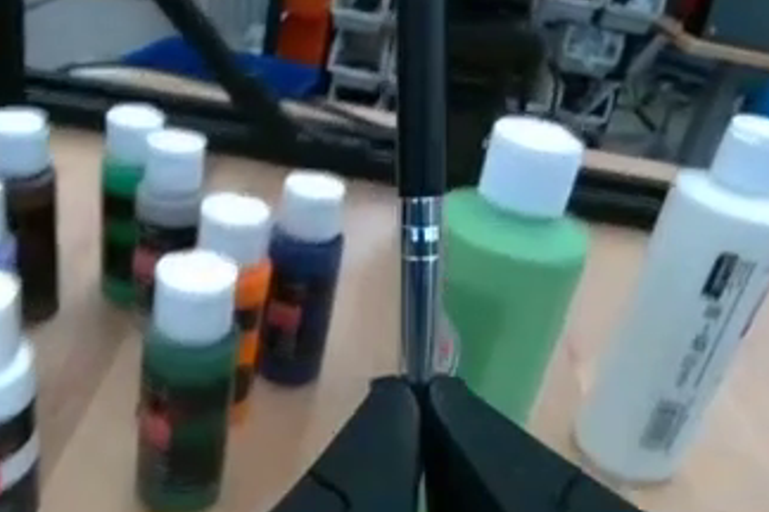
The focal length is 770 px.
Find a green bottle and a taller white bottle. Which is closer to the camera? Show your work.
Green bottle: at (511, 235), depth: about 22.8 cm
Taller white bottle: at (732, 216), depth: about 28.3 cm
Comparison: 22.8 < 28.3
Closer to the camera: green bottle
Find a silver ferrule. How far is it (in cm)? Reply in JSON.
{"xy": [421, 209], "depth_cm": 10.9}
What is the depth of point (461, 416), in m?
0.09
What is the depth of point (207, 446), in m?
0.28
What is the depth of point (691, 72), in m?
2.66
